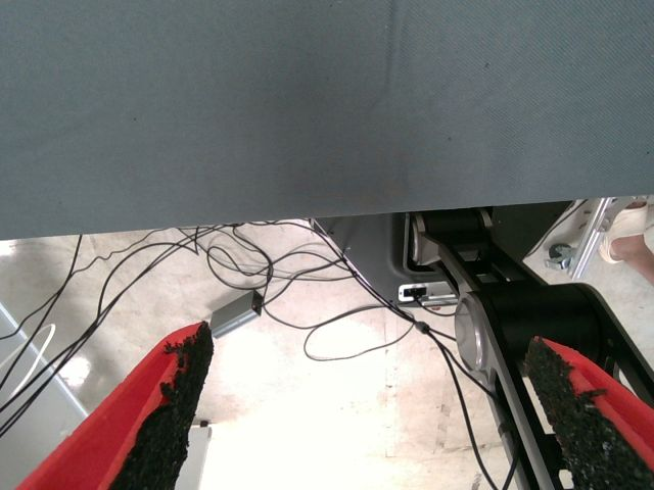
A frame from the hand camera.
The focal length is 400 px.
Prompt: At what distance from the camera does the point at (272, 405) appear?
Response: The depth is 184.0 centimetres.

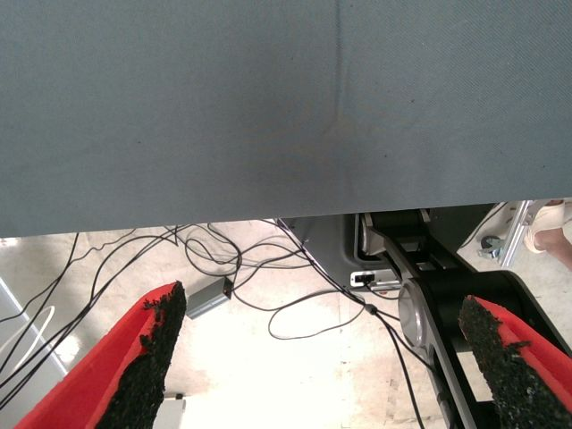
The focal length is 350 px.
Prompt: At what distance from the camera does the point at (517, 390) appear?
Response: The depth is 7.3 centimetres.

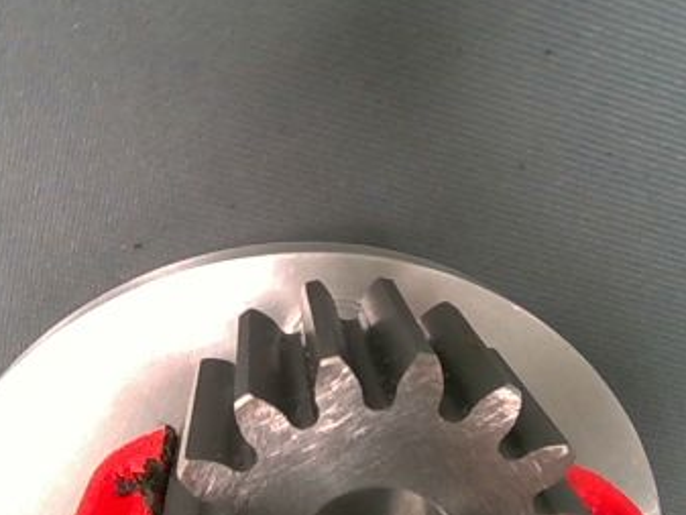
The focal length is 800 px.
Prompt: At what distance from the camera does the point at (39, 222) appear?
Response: The depth is 12.2 centimetres.

